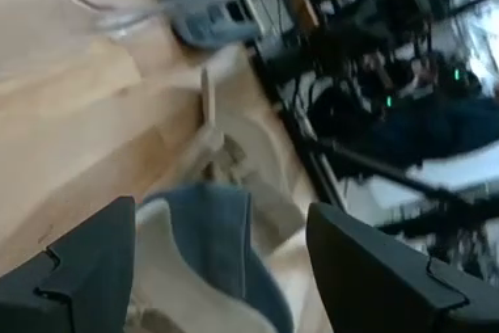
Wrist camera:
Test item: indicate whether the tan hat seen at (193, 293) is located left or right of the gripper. Relative to the end effector, the tan hat seen at (193, 293) falls on the left.
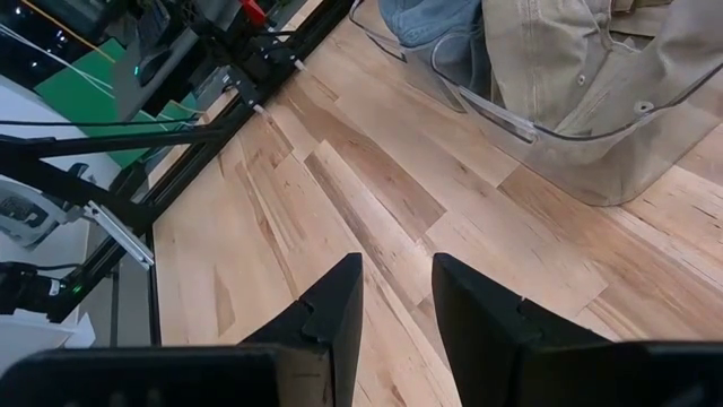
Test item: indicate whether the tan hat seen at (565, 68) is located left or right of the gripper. Relative to the end effector, the tan hat seen at (565, 68) falls on the right.
